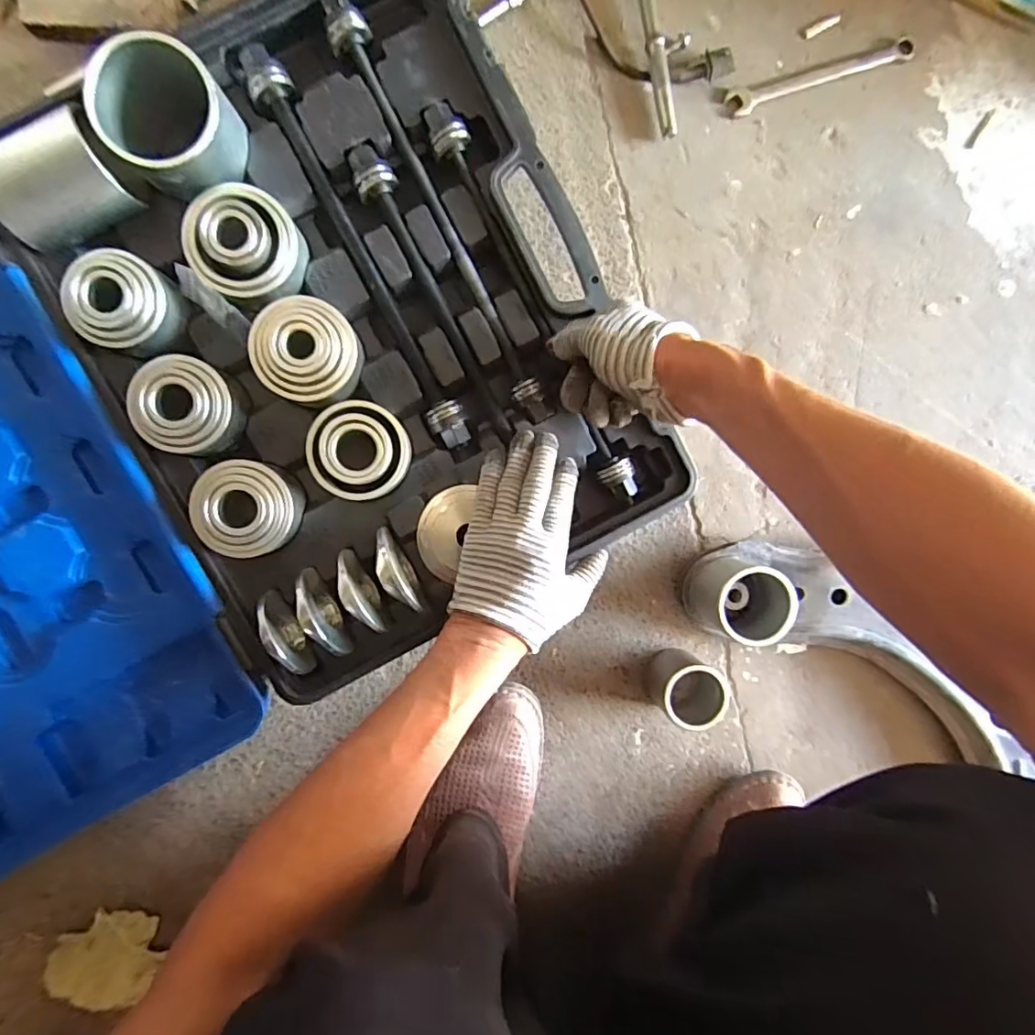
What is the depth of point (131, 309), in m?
0.39
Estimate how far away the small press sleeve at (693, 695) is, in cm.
49.9
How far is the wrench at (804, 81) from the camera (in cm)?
51.2
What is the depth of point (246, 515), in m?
0.41
